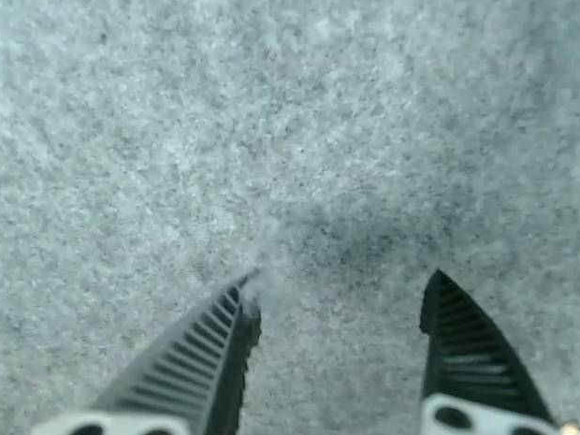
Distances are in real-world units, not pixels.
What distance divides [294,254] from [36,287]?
3.87 inches

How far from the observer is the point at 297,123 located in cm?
12.7

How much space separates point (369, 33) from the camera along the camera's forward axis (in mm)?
114

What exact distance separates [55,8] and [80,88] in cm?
2.1

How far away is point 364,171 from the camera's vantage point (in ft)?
0.439

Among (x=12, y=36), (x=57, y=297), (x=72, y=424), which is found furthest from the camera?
(x=57, y=297)

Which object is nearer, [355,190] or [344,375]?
[355,190]

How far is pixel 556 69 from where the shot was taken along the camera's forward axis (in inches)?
4.60

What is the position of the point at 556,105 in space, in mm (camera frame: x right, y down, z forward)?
(77, -32, 122)

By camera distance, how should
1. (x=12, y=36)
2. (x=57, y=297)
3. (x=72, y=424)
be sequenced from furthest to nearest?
1. (x=57, y=297)
2. (x=12, y=36)
3. (x=72, y=424)

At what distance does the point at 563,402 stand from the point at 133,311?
187 mm

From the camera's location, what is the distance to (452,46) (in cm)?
11.4

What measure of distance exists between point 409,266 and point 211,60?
9.5cm

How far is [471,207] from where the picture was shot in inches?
5.42

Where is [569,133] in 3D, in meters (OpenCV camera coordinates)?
(0.083, -0.025, 0.126)

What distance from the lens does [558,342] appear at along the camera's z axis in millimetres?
167

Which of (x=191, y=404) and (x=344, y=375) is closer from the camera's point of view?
(x=191, y=404)

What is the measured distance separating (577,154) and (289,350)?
12.3cm

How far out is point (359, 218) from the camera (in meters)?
0.142

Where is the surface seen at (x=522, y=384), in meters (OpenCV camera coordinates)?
(0.044, 0.031, 0.079)

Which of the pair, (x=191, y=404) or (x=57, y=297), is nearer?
(x=191, y=404)

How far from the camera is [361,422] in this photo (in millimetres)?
194

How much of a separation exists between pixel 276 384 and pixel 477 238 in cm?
10.3
